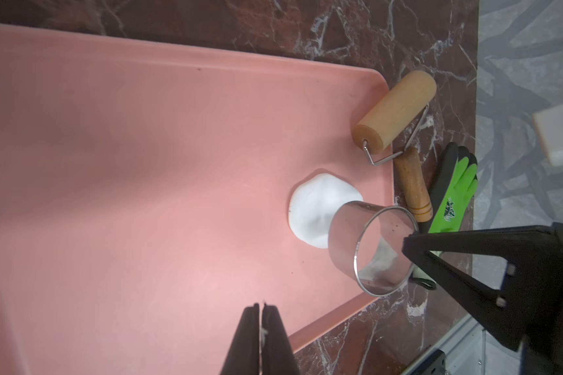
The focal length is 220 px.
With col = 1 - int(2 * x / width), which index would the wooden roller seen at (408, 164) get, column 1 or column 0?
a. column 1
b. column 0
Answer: b.
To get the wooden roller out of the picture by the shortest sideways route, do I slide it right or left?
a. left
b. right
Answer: b.
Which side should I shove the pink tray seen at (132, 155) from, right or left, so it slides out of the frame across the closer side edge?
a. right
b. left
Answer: a.
